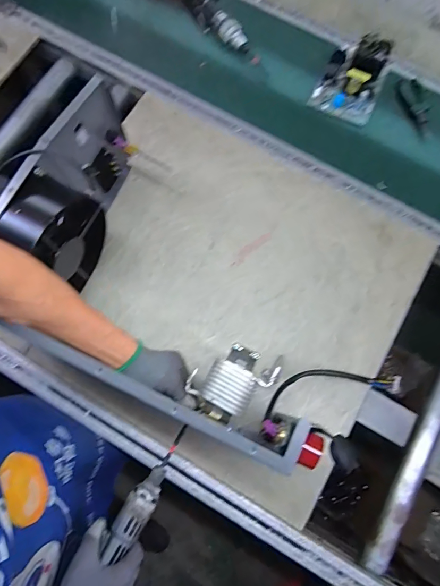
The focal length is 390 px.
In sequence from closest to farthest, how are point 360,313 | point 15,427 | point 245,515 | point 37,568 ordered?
point 37,568
point 15,427
point 245,515
point 360,313

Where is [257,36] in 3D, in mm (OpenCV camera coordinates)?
(84, -574, 876)

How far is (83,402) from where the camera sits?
70.7 cm

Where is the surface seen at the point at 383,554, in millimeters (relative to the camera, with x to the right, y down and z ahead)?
(275, 439, 658)

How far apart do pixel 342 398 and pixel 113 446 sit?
0.416 meters

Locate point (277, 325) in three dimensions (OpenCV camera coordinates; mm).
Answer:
(109, 62, 739)

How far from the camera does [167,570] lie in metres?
1.278

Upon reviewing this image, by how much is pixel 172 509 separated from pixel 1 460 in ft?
3.305

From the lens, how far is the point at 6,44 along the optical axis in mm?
875

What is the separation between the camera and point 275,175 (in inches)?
32.20

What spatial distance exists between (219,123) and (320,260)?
14.71 inches

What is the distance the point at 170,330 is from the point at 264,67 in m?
0.606

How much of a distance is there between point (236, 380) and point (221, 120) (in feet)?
1.920

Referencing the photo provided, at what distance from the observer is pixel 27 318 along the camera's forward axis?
18.42 inches

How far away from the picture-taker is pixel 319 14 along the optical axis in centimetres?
91.1

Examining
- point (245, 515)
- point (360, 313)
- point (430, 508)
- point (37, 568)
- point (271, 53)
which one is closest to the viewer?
point (37, 568)

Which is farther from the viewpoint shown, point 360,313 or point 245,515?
point 360,313

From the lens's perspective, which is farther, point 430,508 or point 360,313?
point 430,508

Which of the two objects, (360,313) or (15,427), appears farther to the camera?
(360,313)

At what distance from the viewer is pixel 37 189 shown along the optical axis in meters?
0.553

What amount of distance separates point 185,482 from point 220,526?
75.4cm

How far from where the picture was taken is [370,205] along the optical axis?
0.797 meters

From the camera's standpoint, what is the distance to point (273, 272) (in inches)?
30.24
